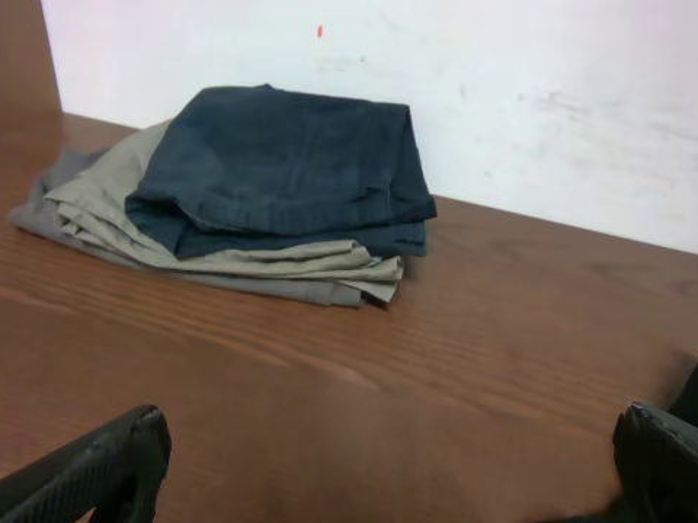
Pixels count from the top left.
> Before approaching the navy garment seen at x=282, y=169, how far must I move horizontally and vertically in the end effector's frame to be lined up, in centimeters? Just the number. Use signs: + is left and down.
+10.2, +4.1
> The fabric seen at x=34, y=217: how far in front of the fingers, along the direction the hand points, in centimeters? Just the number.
28.5
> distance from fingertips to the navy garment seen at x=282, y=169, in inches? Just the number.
14.5
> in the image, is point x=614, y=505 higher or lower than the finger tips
lower
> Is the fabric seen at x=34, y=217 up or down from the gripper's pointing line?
down
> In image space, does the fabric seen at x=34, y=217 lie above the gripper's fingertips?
yes
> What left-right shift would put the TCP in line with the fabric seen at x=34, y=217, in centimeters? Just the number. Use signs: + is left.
+29.2
